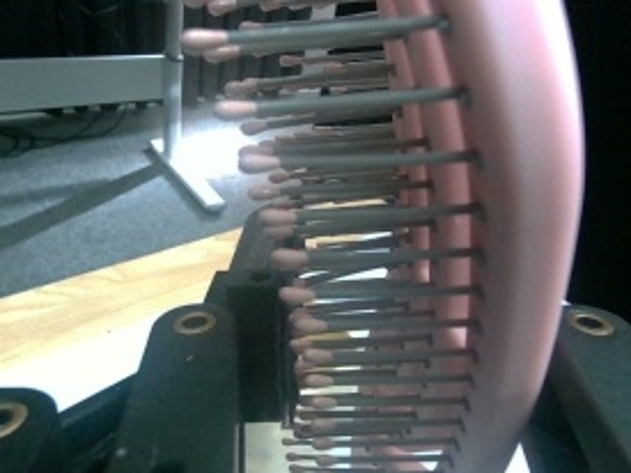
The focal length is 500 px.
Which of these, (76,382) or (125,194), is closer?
(76,382)

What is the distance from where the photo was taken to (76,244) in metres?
1.406

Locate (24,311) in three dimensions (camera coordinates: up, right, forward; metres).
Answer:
(-0.061, -0.239, 0.408)

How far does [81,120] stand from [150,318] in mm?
1869

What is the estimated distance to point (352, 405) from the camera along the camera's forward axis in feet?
0.260

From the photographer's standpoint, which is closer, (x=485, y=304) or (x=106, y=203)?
(x=485, y=304)

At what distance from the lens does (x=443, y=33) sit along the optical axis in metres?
0.052

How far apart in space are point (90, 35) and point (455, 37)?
193.9 centimetres

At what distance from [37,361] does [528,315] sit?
371 millimetres

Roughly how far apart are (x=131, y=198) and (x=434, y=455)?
1.681 meters

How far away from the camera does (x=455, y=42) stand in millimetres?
51

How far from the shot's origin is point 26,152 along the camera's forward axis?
1.736 m

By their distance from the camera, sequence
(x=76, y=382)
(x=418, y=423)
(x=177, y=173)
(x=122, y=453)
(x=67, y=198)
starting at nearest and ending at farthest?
1. (x=122, y=453)
2. (x=418, y=423)
3. (x=76, y=382)
4. (x=67, y=198)
5. (x=177, y=173)

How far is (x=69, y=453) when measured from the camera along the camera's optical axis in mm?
62

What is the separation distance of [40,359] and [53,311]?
7.0 cm

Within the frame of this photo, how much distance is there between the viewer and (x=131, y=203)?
5.283 feet

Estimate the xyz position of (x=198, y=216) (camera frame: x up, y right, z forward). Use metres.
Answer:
(0.064, -0.377, 1.611)

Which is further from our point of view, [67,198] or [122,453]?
[67,198]

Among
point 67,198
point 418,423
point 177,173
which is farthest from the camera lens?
point 177,173

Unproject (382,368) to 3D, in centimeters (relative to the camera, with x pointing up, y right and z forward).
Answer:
(-2.0, 1.0, 7.6)

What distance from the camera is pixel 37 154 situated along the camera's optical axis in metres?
1.742

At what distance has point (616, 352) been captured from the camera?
0.225 ft
